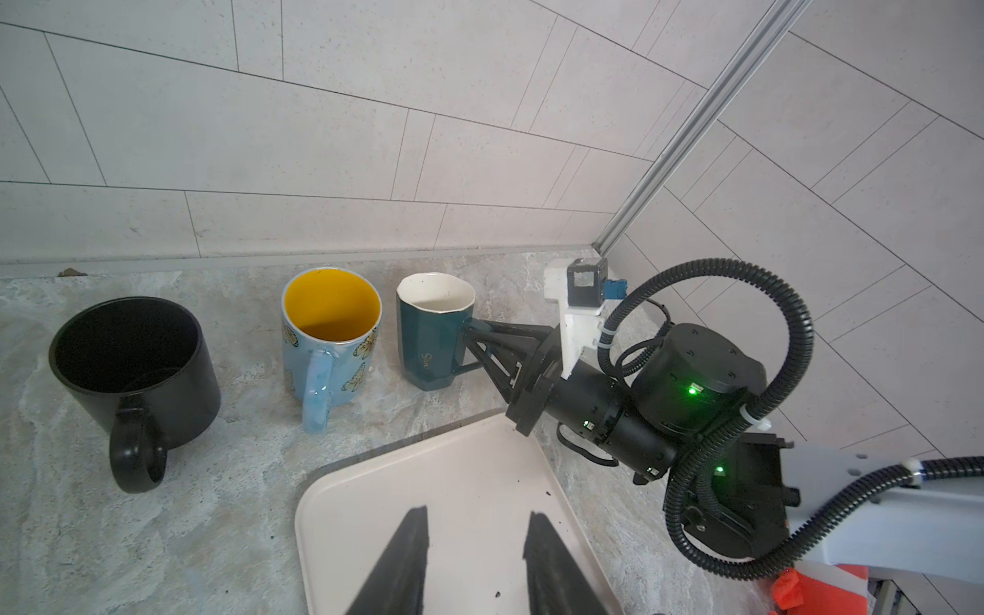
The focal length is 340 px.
The pink tray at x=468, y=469 closer than 80 cm to the fingertips?
yes
How much left-right adjustment before the fingers are lined up with the black mug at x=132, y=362? Give it in cm. Round it. Tell me briefly.
29 cm to the left, approximately.
What's the approach distance from the fingertips to the black mug? Give it in cm. Round it. Tell me briefly.
19 cm forward.
